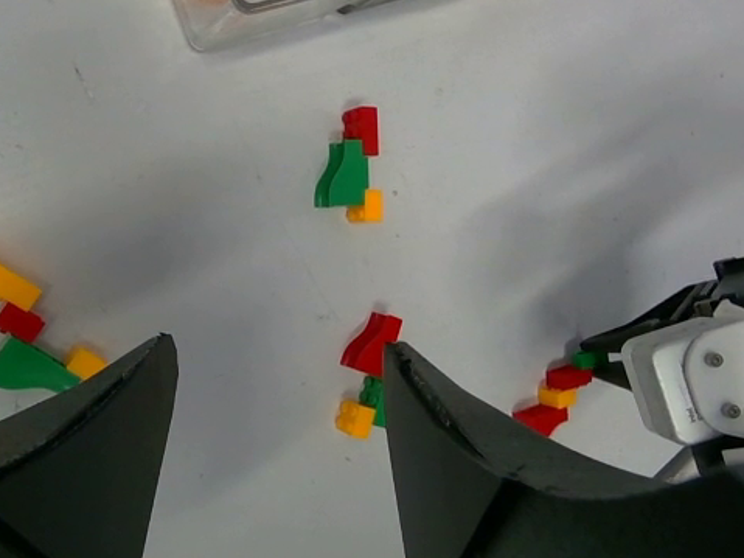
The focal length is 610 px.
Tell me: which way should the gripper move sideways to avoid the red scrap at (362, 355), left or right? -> left
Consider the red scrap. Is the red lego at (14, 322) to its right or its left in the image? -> left
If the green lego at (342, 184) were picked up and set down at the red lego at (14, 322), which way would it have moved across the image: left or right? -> left
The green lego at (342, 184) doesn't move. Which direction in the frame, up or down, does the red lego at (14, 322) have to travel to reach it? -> up
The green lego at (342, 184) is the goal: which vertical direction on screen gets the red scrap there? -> up
